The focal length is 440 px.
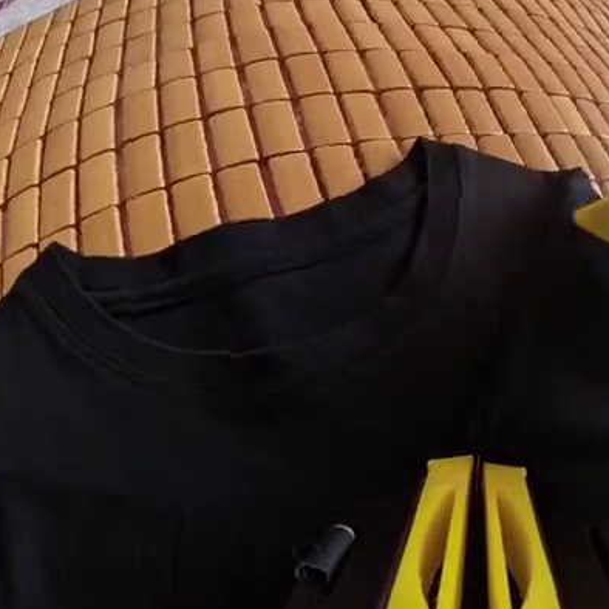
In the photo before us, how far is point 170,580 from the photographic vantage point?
0.154 meters

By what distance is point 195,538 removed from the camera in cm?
16.0

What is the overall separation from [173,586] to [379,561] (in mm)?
117

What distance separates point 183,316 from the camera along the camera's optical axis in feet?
0.653

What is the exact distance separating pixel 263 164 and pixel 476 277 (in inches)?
4.81

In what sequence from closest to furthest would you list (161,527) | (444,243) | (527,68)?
(161,527)
(444,243)
(527,68)

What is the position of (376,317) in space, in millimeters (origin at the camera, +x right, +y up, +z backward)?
(31, -6, -196)

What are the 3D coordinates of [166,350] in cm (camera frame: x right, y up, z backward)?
(-6.0, -1.6, -19.3)

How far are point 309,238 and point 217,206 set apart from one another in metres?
0.050

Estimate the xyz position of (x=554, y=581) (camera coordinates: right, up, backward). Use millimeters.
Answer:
(44, -51, -59)

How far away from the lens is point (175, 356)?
0.630 ft

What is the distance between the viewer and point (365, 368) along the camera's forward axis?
186mm

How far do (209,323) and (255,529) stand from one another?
0.287 ft

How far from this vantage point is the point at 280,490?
0.546 ft

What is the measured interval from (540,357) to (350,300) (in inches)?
3.62

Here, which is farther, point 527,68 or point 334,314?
point 527,68

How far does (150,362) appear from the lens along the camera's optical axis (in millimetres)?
192

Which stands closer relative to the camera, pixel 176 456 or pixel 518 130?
pixel 176 456

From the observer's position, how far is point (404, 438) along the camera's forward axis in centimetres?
17.3

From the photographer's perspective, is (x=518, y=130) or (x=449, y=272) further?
(x=518, y=130)

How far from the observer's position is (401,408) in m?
0.178

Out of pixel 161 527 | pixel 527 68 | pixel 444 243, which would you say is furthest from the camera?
pixel 527 68

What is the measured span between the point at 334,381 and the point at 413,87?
7.60 inches
